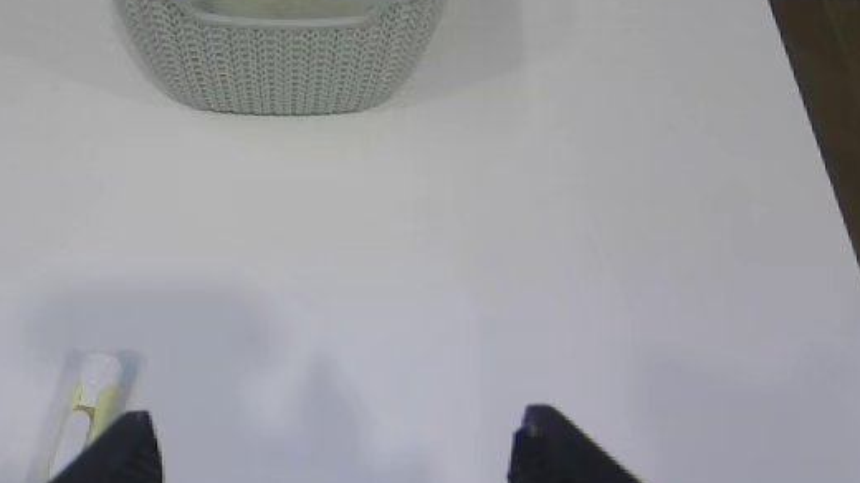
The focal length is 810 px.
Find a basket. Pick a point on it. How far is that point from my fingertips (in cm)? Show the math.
Where the fingertips would meet: pixel (332, 432), depth ≈ 12.1 cm
Basket: pixel (217, 57), depth ≈ 33.8 cm
Forward = object depth − fingertip depth = 33.8 − 12.1 = 21.7 cm
Right of the fingertips ≈ -5.0 cm
Down from the fingertips ≈ -11.1 cm
Straight-line distance = √(forward² + right² + down²) = √(21.7² + (-5.0)² + (-11.1)²) = 24.9 cm
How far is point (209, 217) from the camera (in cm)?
36.1
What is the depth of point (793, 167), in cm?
39.0
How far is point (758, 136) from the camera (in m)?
0.40
